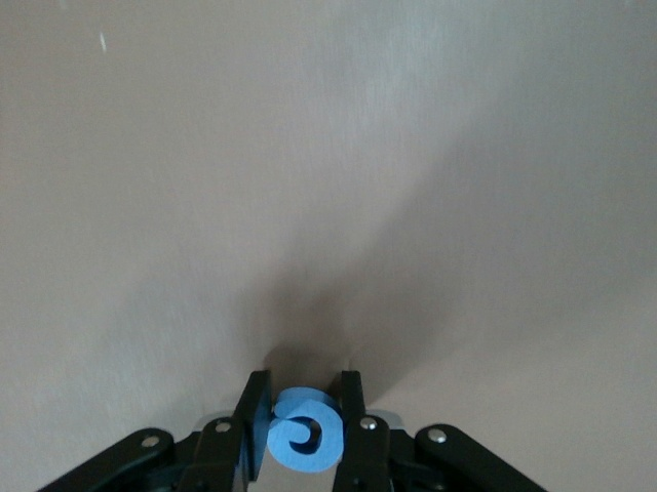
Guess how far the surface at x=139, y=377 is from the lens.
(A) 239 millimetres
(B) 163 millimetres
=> B
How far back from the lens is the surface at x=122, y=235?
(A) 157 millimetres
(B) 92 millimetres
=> A
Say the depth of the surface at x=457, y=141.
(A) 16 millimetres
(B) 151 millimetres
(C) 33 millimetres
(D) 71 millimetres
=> B
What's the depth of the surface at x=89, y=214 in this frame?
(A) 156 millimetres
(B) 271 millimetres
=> A
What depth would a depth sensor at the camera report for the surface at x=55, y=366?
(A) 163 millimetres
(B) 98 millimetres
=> A
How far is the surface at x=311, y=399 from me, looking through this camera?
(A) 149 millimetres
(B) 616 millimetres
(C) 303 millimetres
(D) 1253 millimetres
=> A
